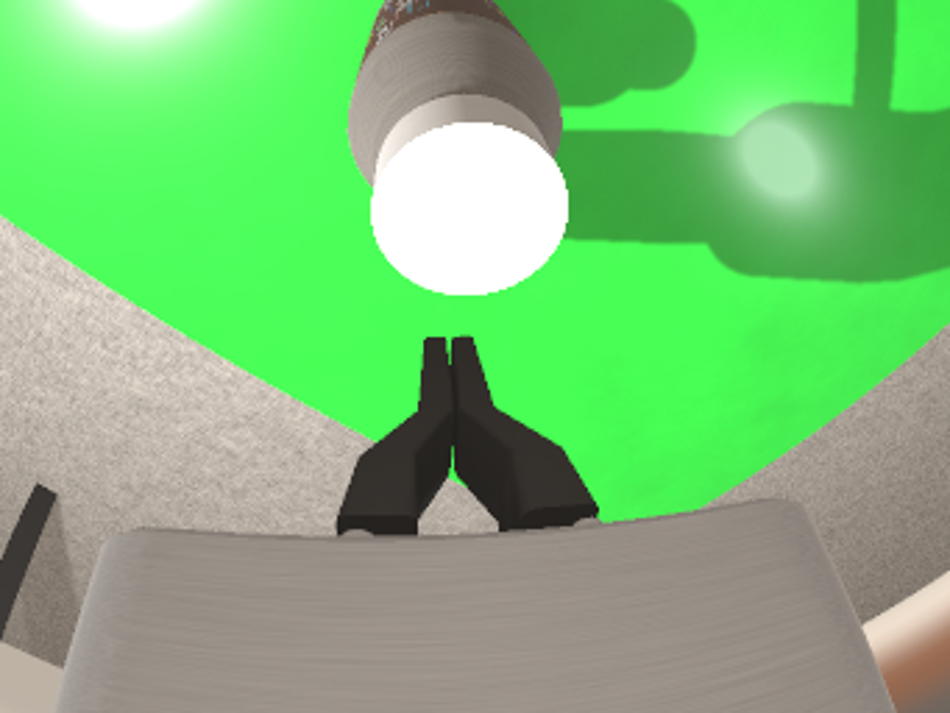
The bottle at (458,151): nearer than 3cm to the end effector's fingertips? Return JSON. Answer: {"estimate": false}
